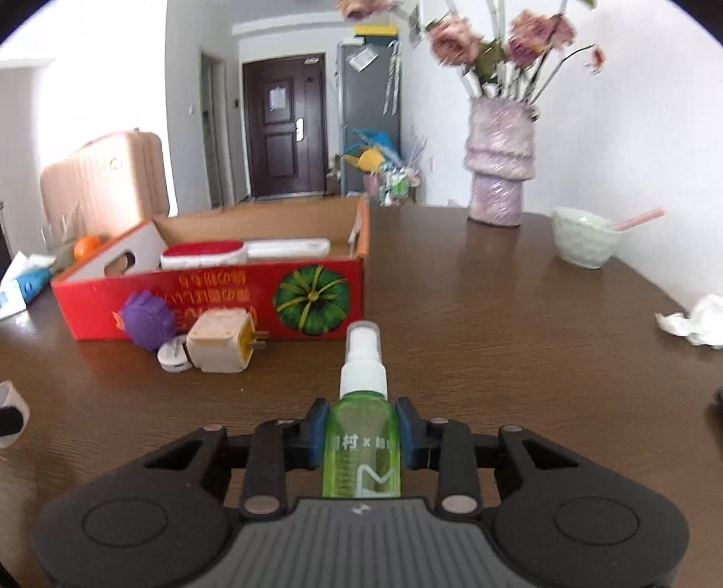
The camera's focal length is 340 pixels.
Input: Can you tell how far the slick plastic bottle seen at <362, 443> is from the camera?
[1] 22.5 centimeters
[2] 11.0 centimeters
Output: 2
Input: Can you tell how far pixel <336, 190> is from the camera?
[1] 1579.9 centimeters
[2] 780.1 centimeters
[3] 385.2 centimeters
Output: 3
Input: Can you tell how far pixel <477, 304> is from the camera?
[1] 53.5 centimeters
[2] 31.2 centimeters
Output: 2
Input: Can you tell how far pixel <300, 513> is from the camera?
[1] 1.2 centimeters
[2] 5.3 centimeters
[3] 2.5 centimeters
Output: 2
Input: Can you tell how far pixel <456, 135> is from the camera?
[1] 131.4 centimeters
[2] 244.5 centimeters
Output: 1
